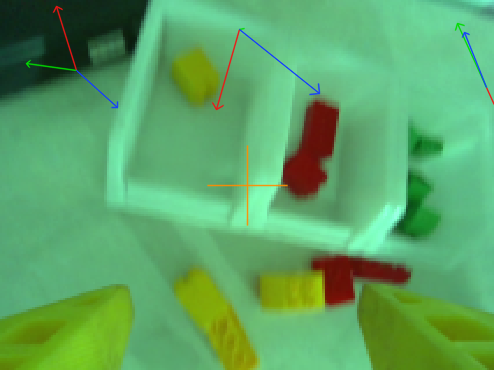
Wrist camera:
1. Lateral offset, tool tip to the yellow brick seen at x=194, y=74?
left by 4.5 centimetres
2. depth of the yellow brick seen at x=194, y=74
28.6 centimetres
